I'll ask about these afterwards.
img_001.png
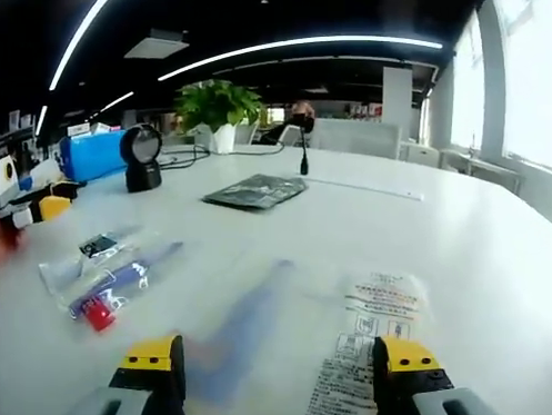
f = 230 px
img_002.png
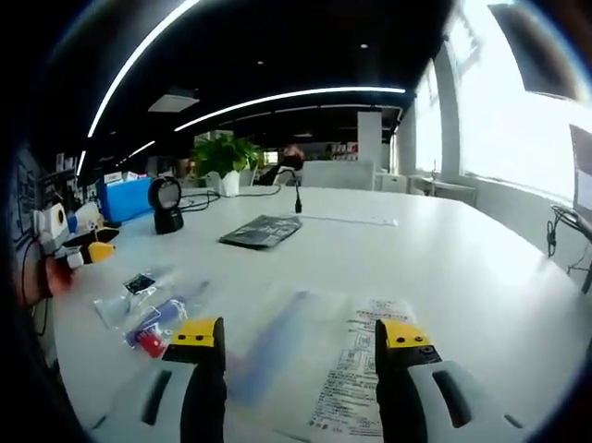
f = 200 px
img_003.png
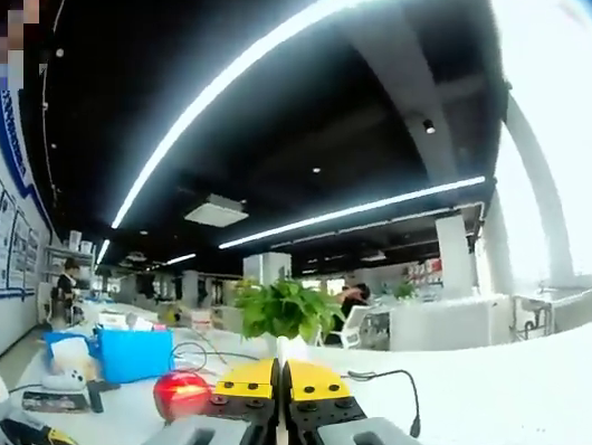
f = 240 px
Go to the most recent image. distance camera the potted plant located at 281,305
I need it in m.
approximately 0.710 m

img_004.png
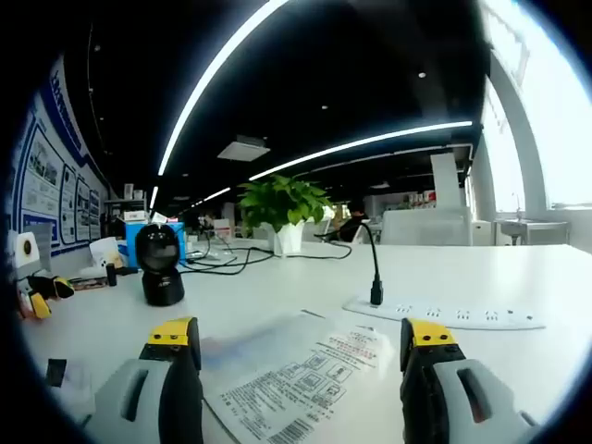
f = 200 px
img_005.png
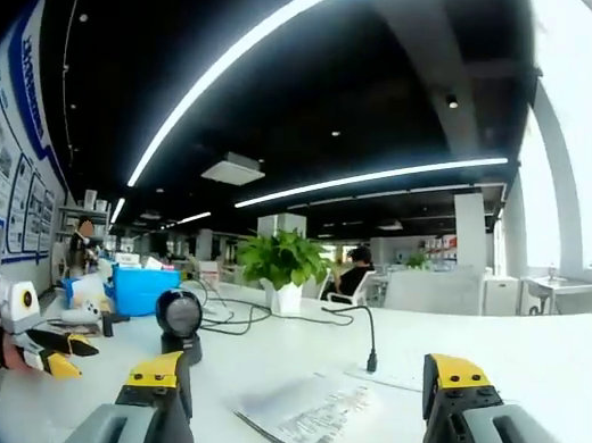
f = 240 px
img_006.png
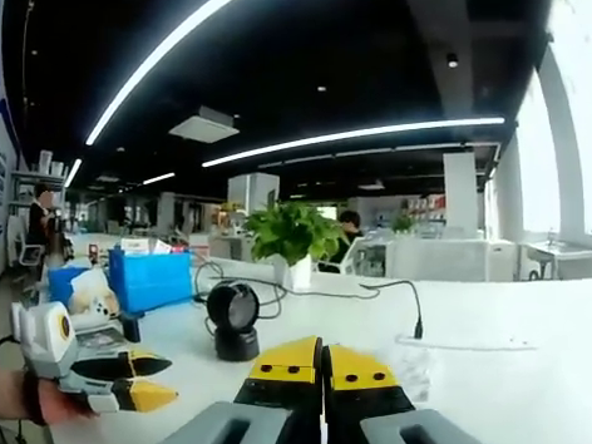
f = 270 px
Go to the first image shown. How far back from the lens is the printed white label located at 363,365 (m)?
approximately 0.098 m

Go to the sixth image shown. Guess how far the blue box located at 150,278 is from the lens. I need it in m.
approximately 0.624 m

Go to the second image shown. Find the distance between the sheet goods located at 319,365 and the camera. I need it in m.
approximately 0.118 m

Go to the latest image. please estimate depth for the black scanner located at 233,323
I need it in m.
approximately 0.414 m

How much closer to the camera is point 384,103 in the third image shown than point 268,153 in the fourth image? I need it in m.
2.210 m

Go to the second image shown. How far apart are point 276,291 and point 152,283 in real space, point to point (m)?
approximately 0.168 m

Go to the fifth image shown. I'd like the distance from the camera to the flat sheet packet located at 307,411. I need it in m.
approximately 0.229 m

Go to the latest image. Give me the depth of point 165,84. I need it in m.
approximately 2.905 m

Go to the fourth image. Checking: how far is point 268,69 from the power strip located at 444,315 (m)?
approximately 2.783 m

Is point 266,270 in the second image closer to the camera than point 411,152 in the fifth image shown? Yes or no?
yes

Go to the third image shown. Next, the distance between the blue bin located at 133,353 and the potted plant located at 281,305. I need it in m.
approximately 0.472 m

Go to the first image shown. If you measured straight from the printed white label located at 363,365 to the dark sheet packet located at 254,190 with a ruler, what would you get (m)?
approximately 0.312 m

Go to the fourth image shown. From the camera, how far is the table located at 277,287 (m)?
approximately 0.364 m

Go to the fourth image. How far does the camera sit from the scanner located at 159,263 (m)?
approximately 0.249 m

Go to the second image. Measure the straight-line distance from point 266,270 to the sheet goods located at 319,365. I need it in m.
approximately 0.156 m

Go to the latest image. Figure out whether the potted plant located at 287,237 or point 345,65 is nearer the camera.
the potted plant located at 287,237

